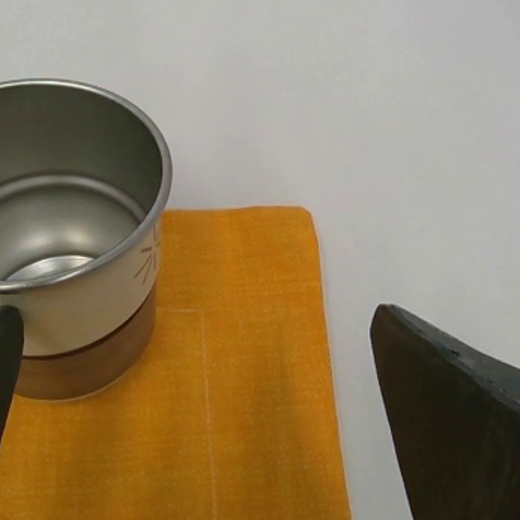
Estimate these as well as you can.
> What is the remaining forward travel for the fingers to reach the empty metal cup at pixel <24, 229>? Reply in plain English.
5.2 cm from the fingertips.
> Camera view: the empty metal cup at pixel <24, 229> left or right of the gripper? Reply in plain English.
Should be left.
